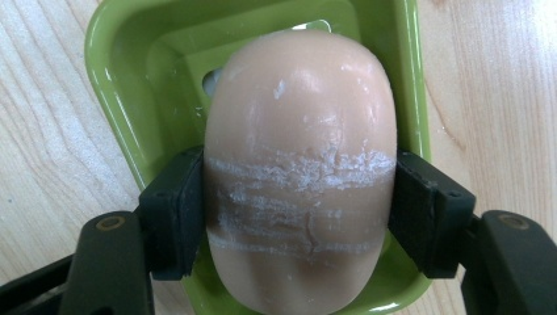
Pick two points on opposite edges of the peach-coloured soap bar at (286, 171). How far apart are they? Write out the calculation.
True span ≈ 5.3 cm
Edge pixels: (205, 171), (394, 171)
Span in pixels = 394 - 205 = 189 px
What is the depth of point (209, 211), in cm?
8.5
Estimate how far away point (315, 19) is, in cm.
10.0
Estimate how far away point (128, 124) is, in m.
0.083
